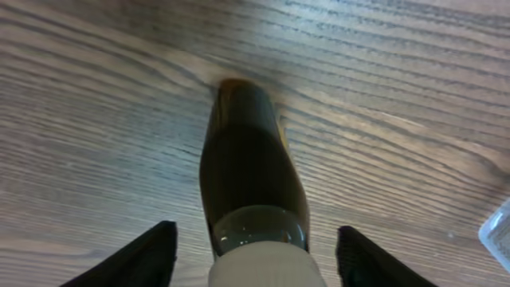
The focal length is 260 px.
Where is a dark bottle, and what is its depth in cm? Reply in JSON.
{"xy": [253, 199], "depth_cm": 7.1}
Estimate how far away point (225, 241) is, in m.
0.066
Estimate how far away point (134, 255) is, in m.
0.066
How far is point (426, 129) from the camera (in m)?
0.153
